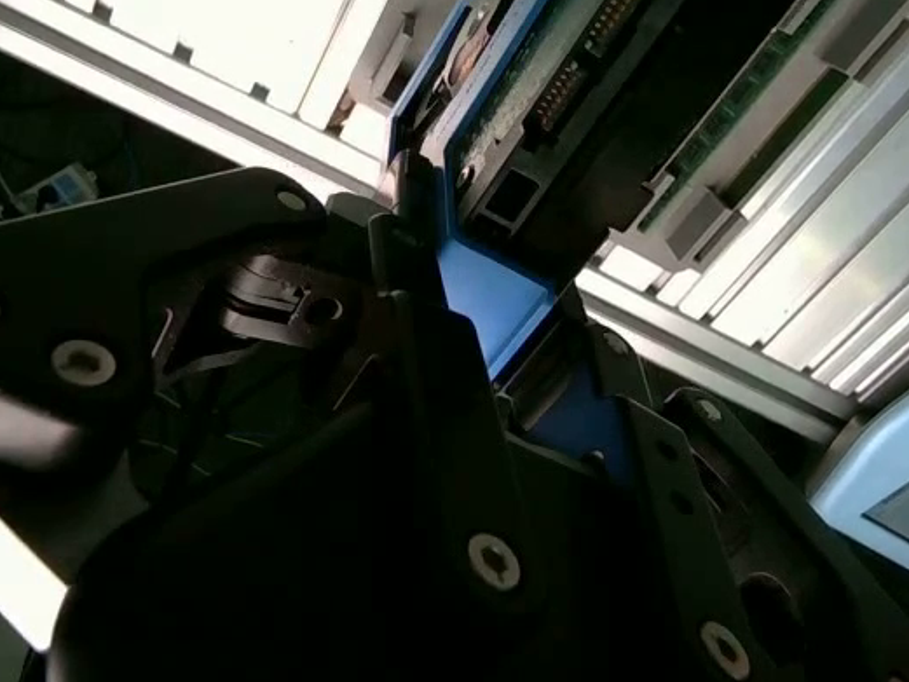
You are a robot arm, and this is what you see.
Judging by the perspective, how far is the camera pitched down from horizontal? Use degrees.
Roughly 54°.

